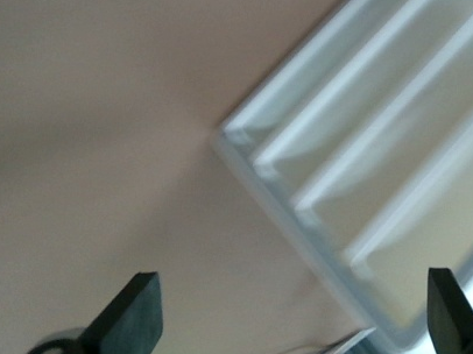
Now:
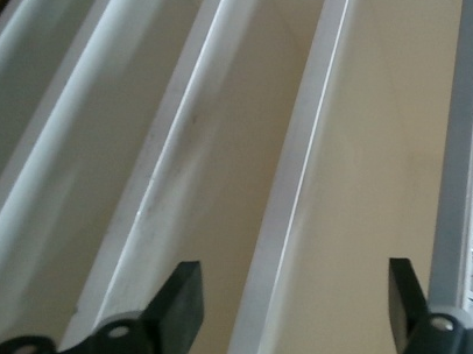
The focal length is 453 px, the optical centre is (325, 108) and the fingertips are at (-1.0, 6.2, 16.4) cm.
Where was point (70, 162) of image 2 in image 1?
[352, 91]
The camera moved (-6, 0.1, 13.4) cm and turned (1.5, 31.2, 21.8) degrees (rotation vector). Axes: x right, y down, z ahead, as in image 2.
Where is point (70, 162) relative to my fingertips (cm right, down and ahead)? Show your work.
Match in image 1: (352, 91)
Lens distortion: small
Corrected for the turn = (352, 91) rotated by (-1.5, -31.2, -21.8) degrees = (86, 143)
Shift in y = 143 - 162 = -19 px
Pixels from centre = 143 - 108 = 35 px
Depth = (focal length * move down - pixels from centre * move ahead) / shift = (453 * 0.1 - 35 * 13.4) / (-19) = (45.3 - 469) / (-19) = -423.7 / (-19) = 22.3 cm
Right of the camera: about -12.7 cm
Down from the camera: about 2.7 cm
Offset = (right, down, depth) - fingertips = (-12.7, 2.7, 22.3) - (-1.0, 6.2, 16.4) = (-11.7, -3.5, 5.9) cm
Is that point where the fingertips would close? no
